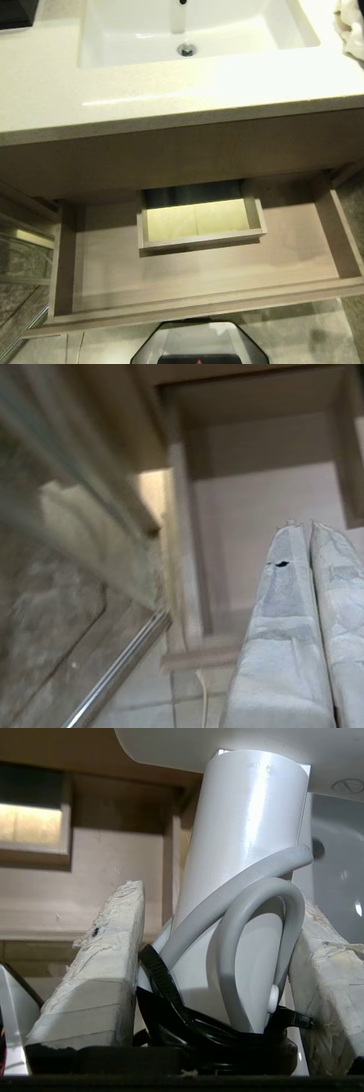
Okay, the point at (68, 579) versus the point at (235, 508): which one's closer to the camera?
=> the point at (235, 508)
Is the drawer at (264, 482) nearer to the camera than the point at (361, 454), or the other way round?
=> the point at (361, 454)
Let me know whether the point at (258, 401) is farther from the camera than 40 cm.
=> yes
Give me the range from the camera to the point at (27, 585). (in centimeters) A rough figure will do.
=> ~93 cm
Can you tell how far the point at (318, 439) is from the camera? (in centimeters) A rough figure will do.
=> ~72 cm
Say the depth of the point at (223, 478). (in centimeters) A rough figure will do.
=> ~73 cm
